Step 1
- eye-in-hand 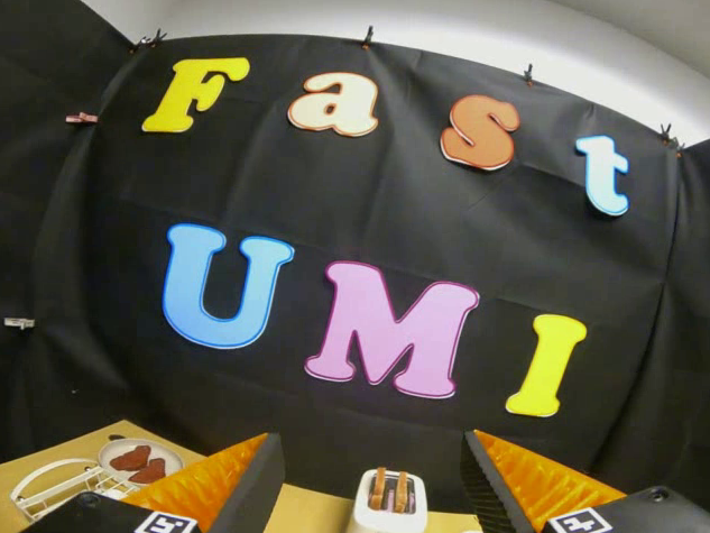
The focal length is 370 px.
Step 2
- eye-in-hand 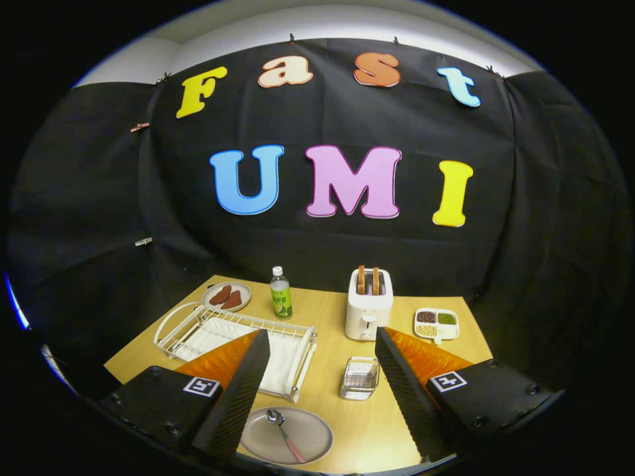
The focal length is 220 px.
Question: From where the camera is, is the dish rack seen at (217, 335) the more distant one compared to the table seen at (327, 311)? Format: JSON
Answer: {"result": false}

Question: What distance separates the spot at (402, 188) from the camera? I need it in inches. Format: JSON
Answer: {"result_in": 29.3}

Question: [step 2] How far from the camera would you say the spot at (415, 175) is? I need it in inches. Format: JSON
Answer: {"result_in": 28.3}

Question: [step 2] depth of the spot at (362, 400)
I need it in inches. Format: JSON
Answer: {"result_in": 13.5}

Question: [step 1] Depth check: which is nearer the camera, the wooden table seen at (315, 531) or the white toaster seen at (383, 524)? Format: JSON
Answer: {"result": "white toaster"}

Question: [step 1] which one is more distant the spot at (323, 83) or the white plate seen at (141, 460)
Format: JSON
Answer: {"result": "spot at (323, 83)"}

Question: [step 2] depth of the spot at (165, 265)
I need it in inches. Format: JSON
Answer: {"result_in": 39.7}

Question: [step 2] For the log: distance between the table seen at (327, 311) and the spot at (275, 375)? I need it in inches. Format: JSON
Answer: {"result_in": 13.3}

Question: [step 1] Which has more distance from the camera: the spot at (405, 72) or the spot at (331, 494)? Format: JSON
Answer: {"result": "spot at (405, 72)"}

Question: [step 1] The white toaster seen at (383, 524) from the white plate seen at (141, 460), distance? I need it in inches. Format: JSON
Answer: {"result_in": 21.9}

